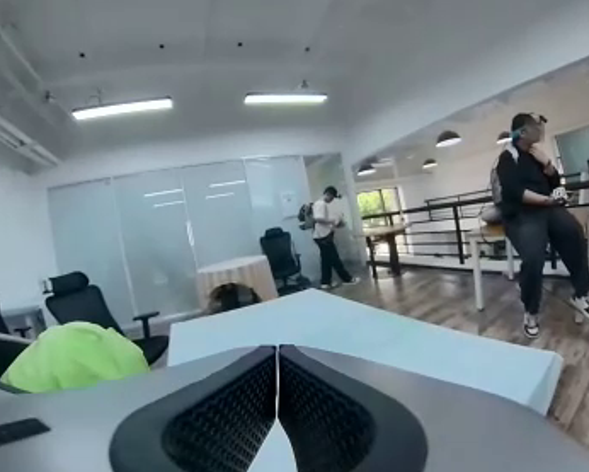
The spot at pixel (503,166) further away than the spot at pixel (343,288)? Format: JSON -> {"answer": false}
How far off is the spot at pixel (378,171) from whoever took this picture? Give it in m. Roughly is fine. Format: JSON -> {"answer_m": 6.0}
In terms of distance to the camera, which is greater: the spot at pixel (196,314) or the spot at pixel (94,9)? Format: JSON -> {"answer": "spot at pixel (196,314)"}
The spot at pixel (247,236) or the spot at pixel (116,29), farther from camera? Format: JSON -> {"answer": "spot at pixel (247,236)"}
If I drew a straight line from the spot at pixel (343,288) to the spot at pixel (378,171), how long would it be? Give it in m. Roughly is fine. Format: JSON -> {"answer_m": 3.6}
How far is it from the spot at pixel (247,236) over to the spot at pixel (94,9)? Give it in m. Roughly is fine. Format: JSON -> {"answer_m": 3.4}
